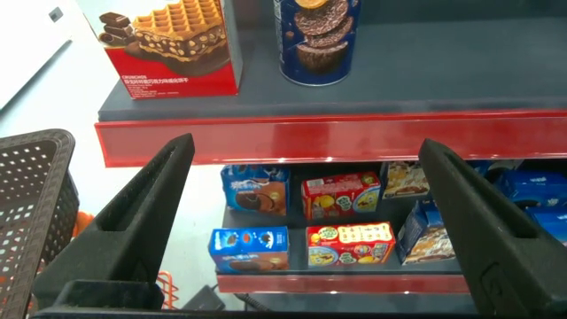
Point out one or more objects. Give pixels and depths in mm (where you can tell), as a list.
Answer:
- blue can (320,40): 227 mm
- dark mesh basket (32,204)
- wafer box (173,44): 222 mm

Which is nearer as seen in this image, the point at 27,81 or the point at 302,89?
the point at 302,89

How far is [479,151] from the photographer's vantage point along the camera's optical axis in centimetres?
24.0

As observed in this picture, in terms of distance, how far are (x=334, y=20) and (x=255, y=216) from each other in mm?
474

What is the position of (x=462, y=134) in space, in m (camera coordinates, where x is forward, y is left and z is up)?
(0.236, -0.146, 0.023)

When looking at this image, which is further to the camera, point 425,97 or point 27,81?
point 27,81

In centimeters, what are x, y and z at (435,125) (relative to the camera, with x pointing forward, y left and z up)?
(23.4, -12.2, 3.0)

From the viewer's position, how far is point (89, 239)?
0.246ft

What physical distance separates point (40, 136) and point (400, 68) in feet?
1.266

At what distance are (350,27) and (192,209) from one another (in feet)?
3.794

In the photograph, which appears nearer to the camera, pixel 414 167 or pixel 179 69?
pixel 179 69

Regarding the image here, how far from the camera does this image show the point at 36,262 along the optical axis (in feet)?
0.761

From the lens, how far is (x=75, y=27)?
94.26 inches

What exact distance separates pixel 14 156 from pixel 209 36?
28.0 centimetres

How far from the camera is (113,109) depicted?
0.253 metres

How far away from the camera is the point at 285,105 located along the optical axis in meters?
0.242

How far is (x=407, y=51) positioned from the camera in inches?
11.05

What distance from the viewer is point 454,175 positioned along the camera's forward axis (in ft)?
0.330
